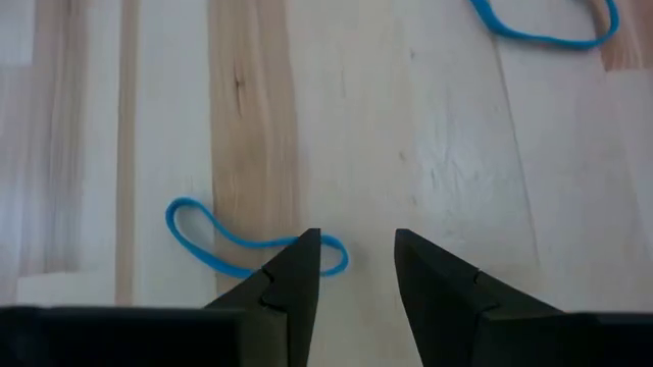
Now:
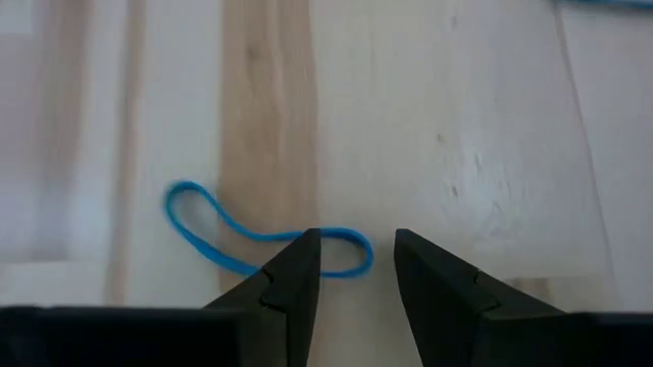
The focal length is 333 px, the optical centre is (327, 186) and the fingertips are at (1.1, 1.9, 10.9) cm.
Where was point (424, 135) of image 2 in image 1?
[389, 152]
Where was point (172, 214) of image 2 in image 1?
[174, 226]
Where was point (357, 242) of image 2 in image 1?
[332, 245]
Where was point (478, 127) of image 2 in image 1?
[433, 145]
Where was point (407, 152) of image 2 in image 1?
[375, 168]
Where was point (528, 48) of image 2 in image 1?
[473, 79]
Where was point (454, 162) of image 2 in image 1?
[414, 175]
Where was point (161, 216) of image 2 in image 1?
[165, 228]
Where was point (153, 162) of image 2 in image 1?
[153, 180]
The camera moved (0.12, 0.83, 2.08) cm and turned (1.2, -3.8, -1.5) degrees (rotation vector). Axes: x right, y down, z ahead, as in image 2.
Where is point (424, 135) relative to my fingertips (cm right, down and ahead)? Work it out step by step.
Match in image 1: (389, 152)
Lens distortion: small
Without the rotation = (389, 152) rotated by (-1.2, 3.8, 1.5) degrees = (413, 161)
Disparity in y = 161 - 135 = 26 px
Pixels from centre = 161 - 186 = -25 px
Depth = (focal length * move down - pixels from centre * move ahead) / disparity = (333 * 0.83 - (-25) * 2.08) / 26 = (276.39 - (-52)) / 26 = 328.39 / 26 = 12.6 cm
Right of the camera = (x - centre x) * depth / focal length = (424 - 327) * 12.6 / 333 = 3.7 cm
Down from the camera = (y - centre y) * depth / focal length = (135 - 186) * 12.6 / 333 = -1.9 cm
Offset = (right, down, depth) - fingertips = (3.7, -1.9, 12.6) - (1.1, 1.9, 10.9) = (2.6, -3.8, 1.7) cm
Would closing now pinch that exact spot? no
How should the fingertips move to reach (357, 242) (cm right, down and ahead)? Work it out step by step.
Match in image 1: (332, 245)
Lens distortion: small
Without the rotation = (332, 245) rotated by (-1.2, 3.8, 1.5) degrees = (353, 253)
Disparity in y = 253 - 242 = 11 px
Pixels from centre = 253 - 186 = 67 px
Depth = (focal length * move down - pixels from centre * move ahead) / disparity = (333 * 0.83 - 67 * 2.08) / 11 = (276.39 - 139.36) / 11 = 137.03 / 11 = 12.5 cm
Right of the camera = (x - centre x) * depth / focal length = (357 - 327) * 12.5 / 333 = 1.1 cm
Down from the camera = (y - centre y) * depth / focal length = (242 - 186) * 12.5 / 333 = 2.1 cm
Offset = (right, down, depth) - fingertips = (1.1, 2.1, 12.5) - (1.1, 1.9, 10.9) = (0.0, 0.2, 1.6) cm
Would closing now pinch that exact spot? maybe
